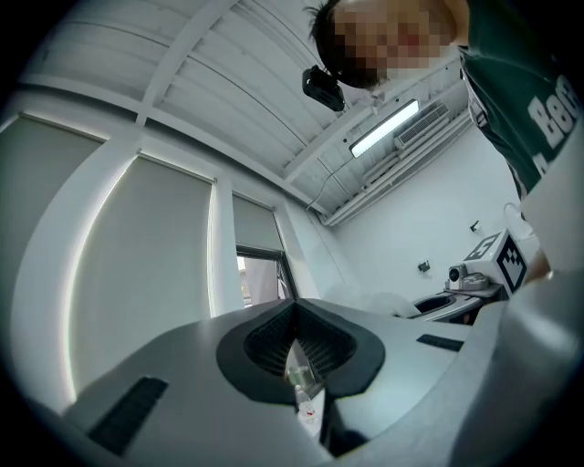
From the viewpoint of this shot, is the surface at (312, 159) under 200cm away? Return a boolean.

True

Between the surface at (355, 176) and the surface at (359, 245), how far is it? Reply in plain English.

Just about 123.4cm.

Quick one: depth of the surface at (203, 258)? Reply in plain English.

78.6cm.

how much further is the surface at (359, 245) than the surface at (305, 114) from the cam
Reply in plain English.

Something like 117.5cm.

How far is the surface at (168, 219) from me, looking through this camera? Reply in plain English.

The camera is 71.4cm from the surface at (168, 219).

